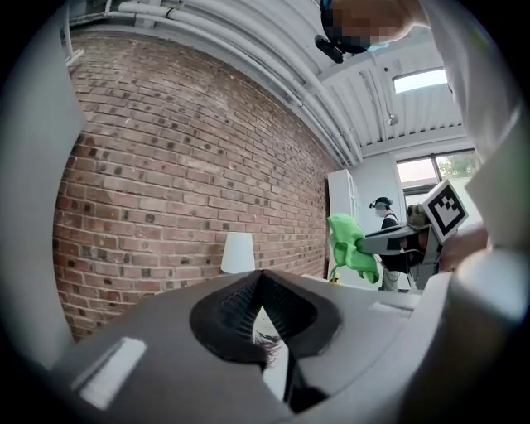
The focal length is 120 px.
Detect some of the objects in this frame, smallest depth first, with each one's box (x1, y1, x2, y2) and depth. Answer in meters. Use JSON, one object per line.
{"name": "white lamp shade", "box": [221, 233, 255, 273], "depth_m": 0.504}
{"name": "white cabinet", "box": [328, 170, 359, 219], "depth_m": 1.442}

